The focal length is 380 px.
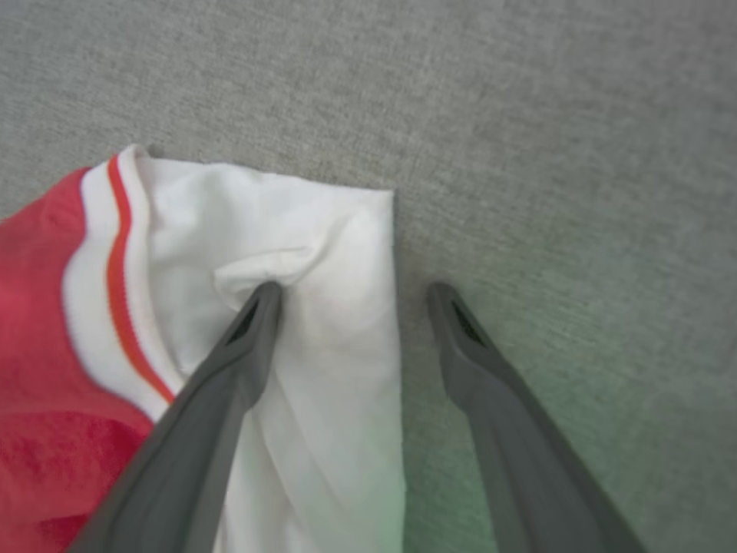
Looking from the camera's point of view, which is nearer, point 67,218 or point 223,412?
point 223,412

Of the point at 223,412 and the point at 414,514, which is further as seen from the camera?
the point at 414,514

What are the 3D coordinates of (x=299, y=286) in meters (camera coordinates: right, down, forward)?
(-0.018, 0.003, 0.096)

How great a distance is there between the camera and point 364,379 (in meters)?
0.095

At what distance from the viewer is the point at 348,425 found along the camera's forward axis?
0.317 ft

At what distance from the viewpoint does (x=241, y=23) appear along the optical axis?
0.093 metres

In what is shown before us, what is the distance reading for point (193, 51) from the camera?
0.312 ft

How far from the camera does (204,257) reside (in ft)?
0.314

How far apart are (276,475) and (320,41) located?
11.3 centimetres

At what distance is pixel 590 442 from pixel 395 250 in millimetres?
68

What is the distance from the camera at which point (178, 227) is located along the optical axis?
9.3 cm

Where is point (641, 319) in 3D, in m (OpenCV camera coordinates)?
(0.064, 0.010, 0.090)

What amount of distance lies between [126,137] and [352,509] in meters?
0.118

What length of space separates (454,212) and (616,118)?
4.2 centimetres

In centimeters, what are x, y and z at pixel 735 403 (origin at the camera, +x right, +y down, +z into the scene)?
(8.8, 3.0, 9.0)

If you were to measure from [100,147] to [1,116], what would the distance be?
0.124 ft

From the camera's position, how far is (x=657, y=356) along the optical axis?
91 mm

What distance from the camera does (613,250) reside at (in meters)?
0.089

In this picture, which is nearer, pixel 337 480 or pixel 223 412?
pixel 223 412

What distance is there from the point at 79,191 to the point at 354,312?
8.2 centimetres

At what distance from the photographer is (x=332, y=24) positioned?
0.299ft
